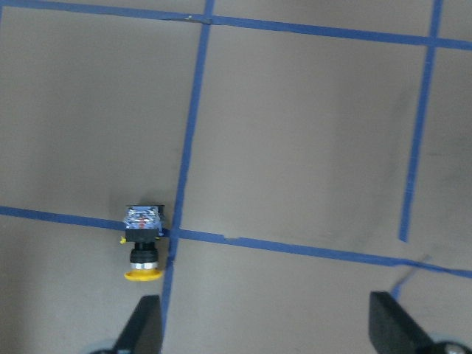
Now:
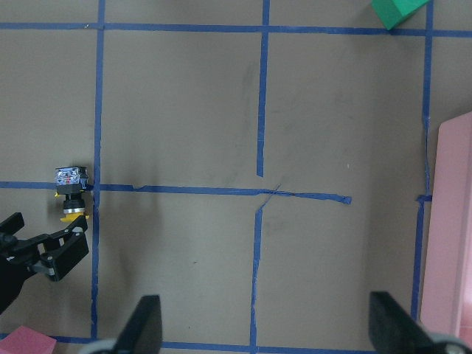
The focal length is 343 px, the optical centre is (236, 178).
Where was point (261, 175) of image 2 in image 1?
[404, 239]
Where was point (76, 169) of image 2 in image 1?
[154, 209]
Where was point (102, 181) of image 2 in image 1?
[183, 226]
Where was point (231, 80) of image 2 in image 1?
[376, 107]
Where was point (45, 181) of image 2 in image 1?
[107, 218]
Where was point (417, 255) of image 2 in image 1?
out of view
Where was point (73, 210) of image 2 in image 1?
[143, 265]
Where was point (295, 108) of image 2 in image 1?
[461, 152]
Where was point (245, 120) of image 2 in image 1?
[390, 163]
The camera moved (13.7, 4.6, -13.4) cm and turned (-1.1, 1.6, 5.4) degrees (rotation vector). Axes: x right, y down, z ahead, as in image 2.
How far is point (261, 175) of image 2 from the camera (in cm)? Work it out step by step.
In image 1: (404, 239)
Lens distortion: small
With the camera's turn undone = (404, 239) rotated by (1.1, -1.6, -5.4) degrees = (396, 216)
Disparity in x = 396 − 261 = 135 px
Pixels from centre = 396 − 236 = 160 px
Depth = (focal length × move right − pixels from centre × move ahead) / disparity = (343 × 13.7 − 160 × (-13.4)) / 135 = (4699.1 − (-2144)) / 135 = 6843.1 / 135 = 50.7 cm
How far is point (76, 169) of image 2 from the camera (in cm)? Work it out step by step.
In image 1: (154, 209)
Lens distortion: small
With the camera's turn undone = (154, 209) rotated by (1.1, -1.6, -5.4) degrees = (147, 211)
Disparity in x = 147 − 76 = 71 px
Pixels from centre = 147 − 236 = -89 px
Depth = (focal length × move right − pixels from centre × move ahead) / disparity = (343 × 13.7 − (-89) × (-13.4)) / 71 = (4699.1 − 1192.6) / 71 = 3506.5 / 71 = 49.4 cm
